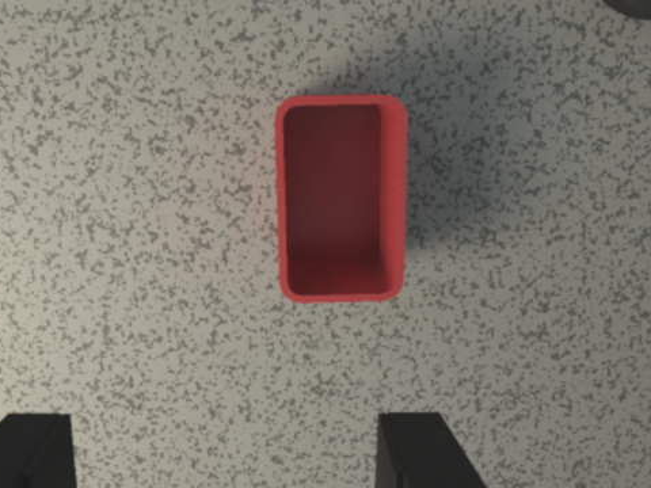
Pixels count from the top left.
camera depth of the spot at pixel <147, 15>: 0.324m
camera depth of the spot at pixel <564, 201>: 0.362m
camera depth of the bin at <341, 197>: 0.351m
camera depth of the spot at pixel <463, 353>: 0.382m
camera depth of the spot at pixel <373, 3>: 0.329m
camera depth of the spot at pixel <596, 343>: 0.385m
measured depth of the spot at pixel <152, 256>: 0.356m
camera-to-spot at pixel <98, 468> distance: 0.387m
